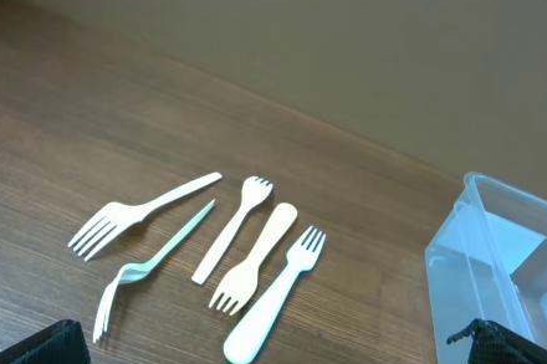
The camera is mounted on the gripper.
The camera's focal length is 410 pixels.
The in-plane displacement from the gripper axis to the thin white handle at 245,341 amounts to 2 cm to the left and 14 cm down.
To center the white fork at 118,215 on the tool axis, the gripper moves 13 cm to the left and 8 cm down.
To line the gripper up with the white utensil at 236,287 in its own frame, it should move 3 cm to the left and 13 cm down.
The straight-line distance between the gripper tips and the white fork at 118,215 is 25 cm.
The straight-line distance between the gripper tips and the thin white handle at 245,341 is 19 cm.
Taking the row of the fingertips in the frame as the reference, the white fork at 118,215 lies above it.
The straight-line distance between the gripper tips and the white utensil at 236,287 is 22 cm.
